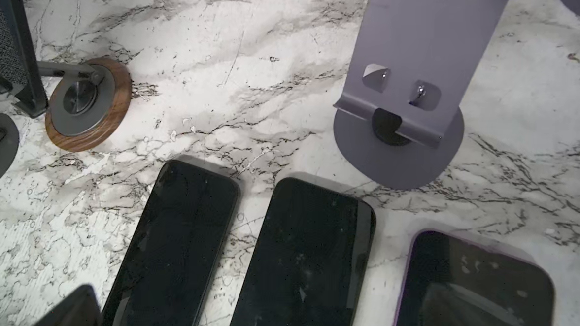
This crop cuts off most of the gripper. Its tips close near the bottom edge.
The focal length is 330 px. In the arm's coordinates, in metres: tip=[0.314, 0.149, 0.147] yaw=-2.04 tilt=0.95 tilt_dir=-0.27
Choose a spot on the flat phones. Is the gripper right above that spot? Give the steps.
Flat phones: at (294, 294)
Spot straight below the gripper: (319, 304)
Offset right in the picture ≈ -0.015 m
Offset up in the picture ≈ 0.005 m
Picture right, in the arm's axes = (cos(yaw), sin(yaw)) = (cos(-2.04), sin(-2.04)) = (-0.452, -0.892)
Picture up, in the arm's axes = (-sin(yaw), cos(yaw)) = (0.892, -0.452)
Move = offset right · picture right + offset up · picture up = -0.015 · (-0.452, -0.892) + 0.005 · (0.892, -0.452) = (0.011, 0.011) m
New position = tip + move = (0.314, 0.149) + (0.011, 0.011) = (0.325, 0.160) m
Distance to move = √(0.011² + 0.011²) = 0.016 m
Lined up (within 0.02 m)? 0.016 < 0.02, so yes
